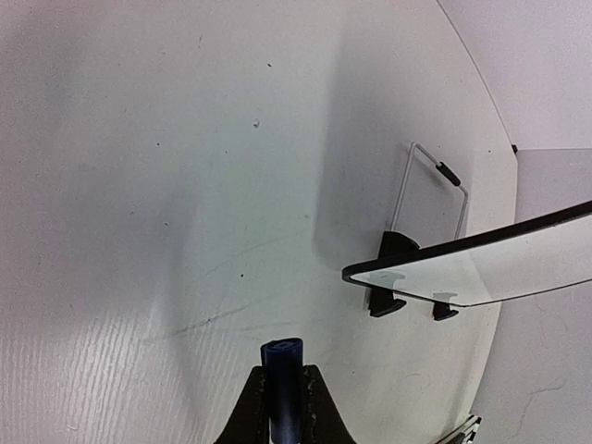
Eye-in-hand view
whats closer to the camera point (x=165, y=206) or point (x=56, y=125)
point (x=56, y=125)

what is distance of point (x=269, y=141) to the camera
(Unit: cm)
about 19.3 centimetres

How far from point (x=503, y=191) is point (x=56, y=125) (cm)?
about 75.9 centimetres

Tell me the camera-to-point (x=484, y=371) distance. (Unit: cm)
about 62.0 centimetres

